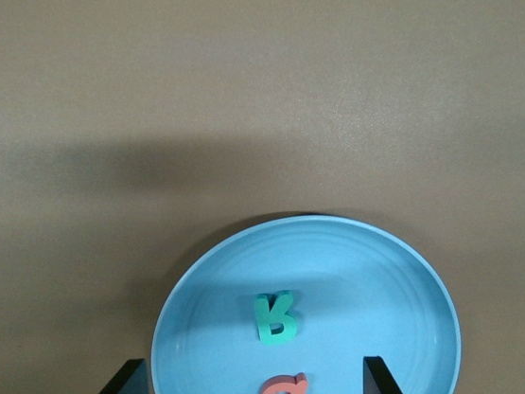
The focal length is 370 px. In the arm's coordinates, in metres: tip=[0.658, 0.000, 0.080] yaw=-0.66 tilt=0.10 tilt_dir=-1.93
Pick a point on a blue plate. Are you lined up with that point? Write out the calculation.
Blue plate: at (371, 298)
Going straight down, the gripper lands at: (258, 298)
Offset right in the image: about 0.075 m
Offset up in the image: about -0.005 m
Image right, in the arm's axes = (cos(yaw), sin(yaw)) = (cos(-0.66), sin(-0.66)) = (0.790, -0.613)
Image up, in the arm's axes = (-sin(yaw), cos(yaw)) = (0.613, 0.790)
Move = offset right * image right + offset up * image up = 0.075 * (0.790, -0.613) + (-0.005) * (0.613, 0.790) = (0.056, -0.050) m
Target = tip + move = (0.658, 0.000) + (0.056, -0.050) = (0.714, -0.050) m
Length of the move = sqrt(0.056^2 + (-0.050)^2) = 0.075 m
Lined up (within 0.02 m)? 0.075 >= 0.02, so no
